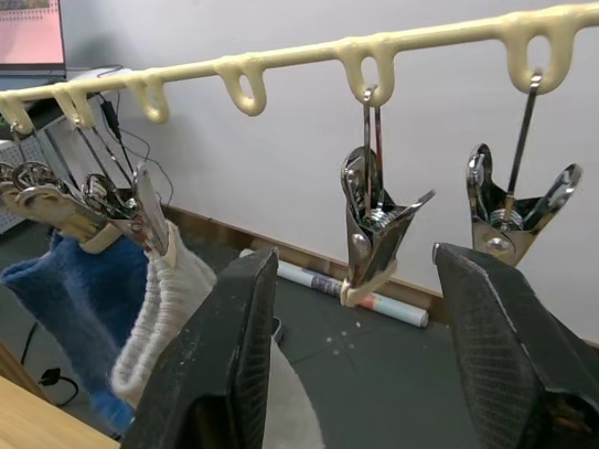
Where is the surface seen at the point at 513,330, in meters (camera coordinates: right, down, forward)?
(0.033, 0.017, 0.065)

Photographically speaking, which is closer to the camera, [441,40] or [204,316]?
[204,316]

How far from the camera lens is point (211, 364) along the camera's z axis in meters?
0.065

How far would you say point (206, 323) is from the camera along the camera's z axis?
0.072m

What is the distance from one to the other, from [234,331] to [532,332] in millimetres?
47

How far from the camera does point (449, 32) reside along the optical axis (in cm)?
12.0

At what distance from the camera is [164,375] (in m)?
0.065

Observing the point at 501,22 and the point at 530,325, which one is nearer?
the point at 530,325

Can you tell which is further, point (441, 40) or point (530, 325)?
point (441, 40)

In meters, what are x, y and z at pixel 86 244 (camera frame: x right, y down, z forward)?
(-0.106, 0.010, 0.218)

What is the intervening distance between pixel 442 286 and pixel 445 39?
0.072 metres

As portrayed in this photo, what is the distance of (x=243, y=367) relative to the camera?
6.6 cm

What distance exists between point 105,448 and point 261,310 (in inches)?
12.61

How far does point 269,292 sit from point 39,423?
0.362 meters

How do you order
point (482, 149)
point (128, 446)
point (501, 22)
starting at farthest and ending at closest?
point (482, 149), point (501, 22), point (128, 446)

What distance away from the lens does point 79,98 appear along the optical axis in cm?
18.2

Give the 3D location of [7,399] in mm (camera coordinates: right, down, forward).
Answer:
(-247, 148, 375)

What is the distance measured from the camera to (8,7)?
3.699 feet

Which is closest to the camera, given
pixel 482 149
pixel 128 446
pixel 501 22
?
pixel 128 446

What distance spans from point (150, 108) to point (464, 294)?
5.44 inches

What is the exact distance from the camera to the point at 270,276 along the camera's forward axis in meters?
0.093

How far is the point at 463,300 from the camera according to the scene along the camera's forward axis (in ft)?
0.285

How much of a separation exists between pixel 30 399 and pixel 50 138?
820 mm
